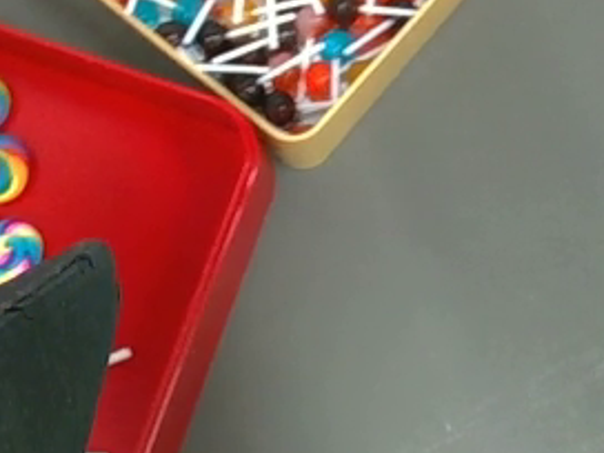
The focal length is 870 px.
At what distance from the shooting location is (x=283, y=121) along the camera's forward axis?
0.330 meters

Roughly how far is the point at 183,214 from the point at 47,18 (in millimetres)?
101

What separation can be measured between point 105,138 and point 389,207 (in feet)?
0.376

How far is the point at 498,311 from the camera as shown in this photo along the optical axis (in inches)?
12.90

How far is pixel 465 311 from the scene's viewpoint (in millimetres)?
329

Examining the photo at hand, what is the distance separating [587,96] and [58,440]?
26.7 centimetres

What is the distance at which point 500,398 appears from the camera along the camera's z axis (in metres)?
0.324

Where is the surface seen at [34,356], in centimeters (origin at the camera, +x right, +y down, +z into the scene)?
(-3.5, 1.7, 11.9)

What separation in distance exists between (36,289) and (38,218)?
230 mm

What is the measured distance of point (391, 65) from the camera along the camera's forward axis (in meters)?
0.320

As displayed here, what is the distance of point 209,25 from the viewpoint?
0.335m

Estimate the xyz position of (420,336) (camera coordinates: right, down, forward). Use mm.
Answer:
(45, 41, 329)

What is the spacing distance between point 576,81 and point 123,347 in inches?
8.00

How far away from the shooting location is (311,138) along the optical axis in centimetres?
30.0

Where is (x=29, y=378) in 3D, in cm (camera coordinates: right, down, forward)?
(-3.5, 2.0, 11.7)

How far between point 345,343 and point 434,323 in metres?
0.034

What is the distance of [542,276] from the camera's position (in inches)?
12.92

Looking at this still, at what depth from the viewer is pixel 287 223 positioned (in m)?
0.338
